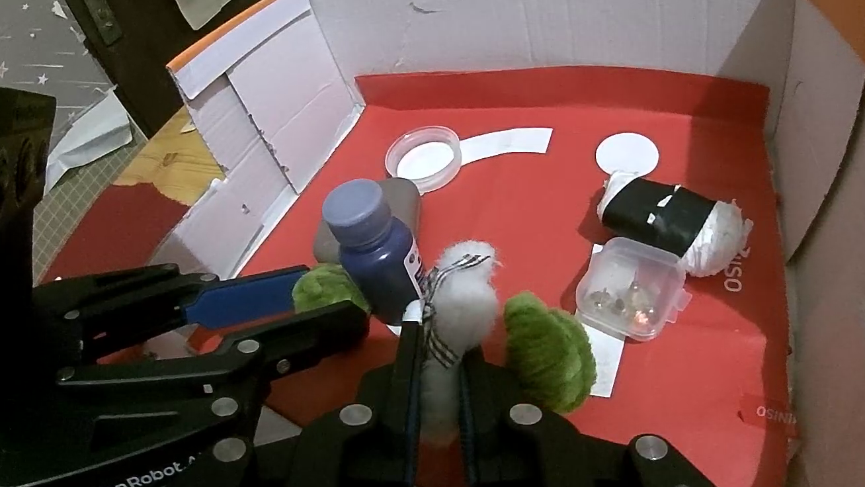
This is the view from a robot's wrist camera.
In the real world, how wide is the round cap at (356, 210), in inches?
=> around 0.7 inches
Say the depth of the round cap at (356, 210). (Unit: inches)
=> around 4.9 inches
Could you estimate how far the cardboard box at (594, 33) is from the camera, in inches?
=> around 7.0 inches
